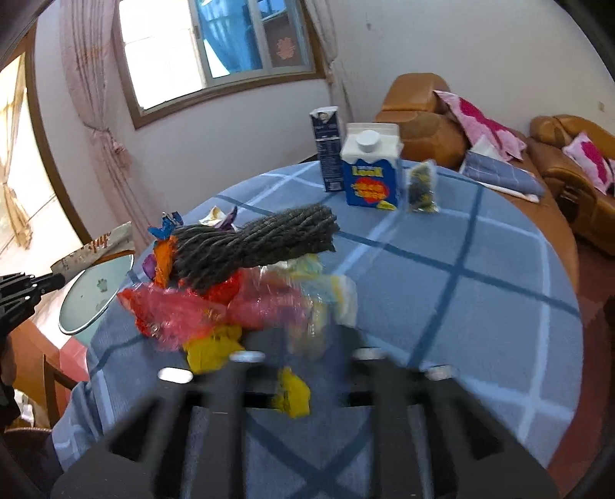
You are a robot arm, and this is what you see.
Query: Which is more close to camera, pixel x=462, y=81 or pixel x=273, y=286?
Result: Pixel x=273, y=286
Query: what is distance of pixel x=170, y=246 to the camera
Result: 0.238m
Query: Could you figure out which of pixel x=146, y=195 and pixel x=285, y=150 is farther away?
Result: Pixel x=285, y=150
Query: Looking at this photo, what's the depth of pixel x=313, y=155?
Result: 2.207m
